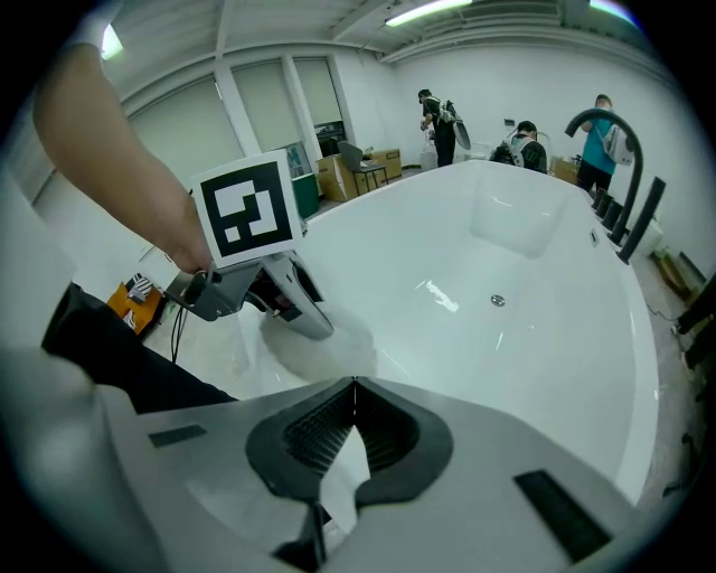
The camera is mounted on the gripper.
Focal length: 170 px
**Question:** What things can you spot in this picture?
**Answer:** I can see a white tub, a black faucet, a black-and-white square marker, gripper jaws, an arm, a chair, cardboard boxes, window blinds, ceiling lights and several people.

**Question:** How far is the point at (354, 221) from where the picture was taken? [mm] A rough figure will do. Digits only.
**Answer:** 470

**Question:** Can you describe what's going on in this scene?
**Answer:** A hand-held gripper with a square black-and-white marker is being held over the near end of a white tub in a bright, white-walled room. Several people are in the background, along with cardboard boxes and a chair.

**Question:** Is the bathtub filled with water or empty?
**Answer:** The bathtub looks empty, with its drain plainly visible at the bottom.

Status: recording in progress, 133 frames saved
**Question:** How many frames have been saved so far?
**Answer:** So far, 133 frames have been saved.

